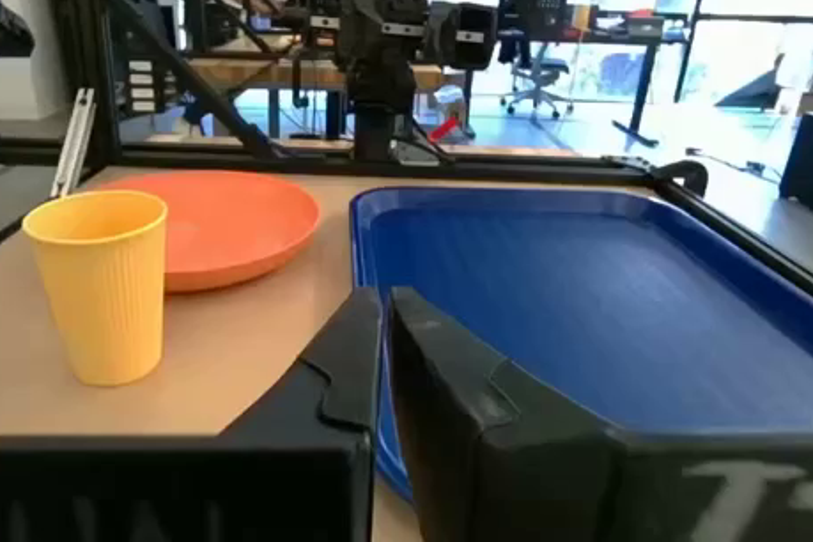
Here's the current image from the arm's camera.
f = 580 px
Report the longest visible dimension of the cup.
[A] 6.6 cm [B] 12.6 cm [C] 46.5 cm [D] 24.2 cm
[B]
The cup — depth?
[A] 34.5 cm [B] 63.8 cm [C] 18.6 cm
[A]
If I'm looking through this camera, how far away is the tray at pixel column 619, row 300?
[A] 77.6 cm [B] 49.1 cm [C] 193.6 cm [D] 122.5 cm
[B]
